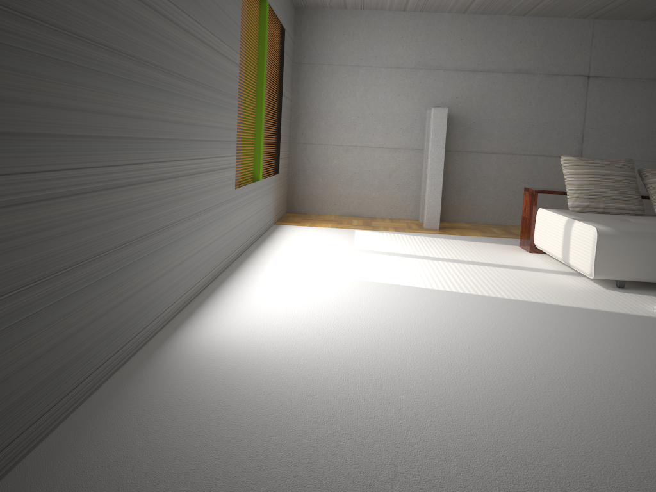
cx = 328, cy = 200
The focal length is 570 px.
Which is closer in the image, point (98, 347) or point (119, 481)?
point (119, 481)

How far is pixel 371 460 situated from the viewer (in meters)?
2.01

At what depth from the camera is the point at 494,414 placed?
2.40 meters

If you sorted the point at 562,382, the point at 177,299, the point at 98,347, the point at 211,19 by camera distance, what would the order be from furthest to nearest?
the point at 211,19
the point at 177,299
the point at 562,382
the point at 98,347

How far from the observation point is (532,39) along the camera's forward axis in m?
8.46

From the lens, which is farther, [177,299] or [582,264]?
[582,264]

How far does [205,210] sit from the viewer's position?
4.04 m

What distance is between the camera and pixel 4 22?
167cm

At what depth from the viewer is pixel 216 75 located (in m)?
4.13

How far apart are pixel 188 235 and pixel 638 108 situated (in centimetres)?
752

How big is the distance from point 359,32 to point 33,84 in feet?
23.7

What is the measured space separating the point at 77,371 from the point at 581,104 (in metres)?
8.17

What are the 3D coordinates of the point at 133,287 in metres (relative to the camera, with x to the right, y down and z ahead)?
(-0.96, 0.43, 2.79)

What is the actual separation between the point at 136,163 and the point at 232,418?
1.27m

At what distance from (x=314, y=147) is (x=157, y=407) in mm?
6706

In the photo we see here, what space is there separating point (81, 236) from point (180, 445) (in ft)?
2.88

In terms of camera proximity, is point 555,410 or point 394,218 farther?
point 394,218

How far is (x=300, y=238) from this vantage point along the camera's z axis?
6.55 meters

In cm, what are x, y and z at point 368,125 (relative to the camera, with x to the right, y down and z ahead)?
(62, -115, 871)

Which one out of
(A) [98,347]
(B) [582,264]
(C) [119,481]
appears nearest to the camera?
(C) [119,481]

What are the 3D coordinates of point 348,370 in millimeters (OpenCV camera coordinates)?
(103, 839, 2795)

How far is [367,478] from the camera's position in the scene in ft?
6.22

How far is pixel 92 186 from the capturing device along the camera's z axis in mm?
2291
